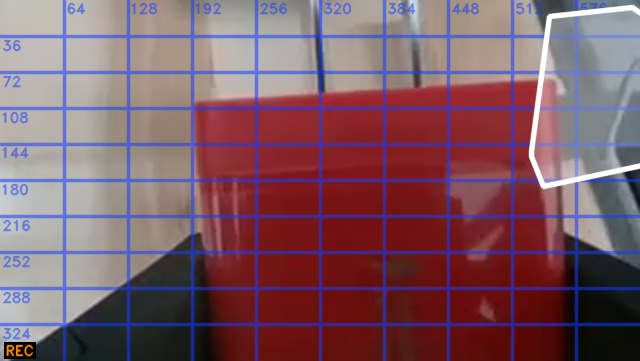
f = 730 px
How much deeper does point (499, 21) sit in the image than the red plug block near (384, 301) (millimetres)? 218 mm.
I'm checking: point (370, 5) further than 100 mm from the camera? Yep.
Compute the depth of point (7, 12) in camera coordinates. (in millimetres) 267 mm.
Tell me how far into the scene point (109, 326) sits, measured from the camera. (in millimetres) 75 mm.
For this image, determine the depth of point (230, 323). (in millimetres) 90 mm.
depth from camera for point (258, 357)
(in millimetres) 90 mm.
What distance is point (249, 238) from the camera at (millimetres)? 88 mm.
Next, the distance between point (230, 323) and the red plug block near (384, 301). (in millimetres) 19 mm.
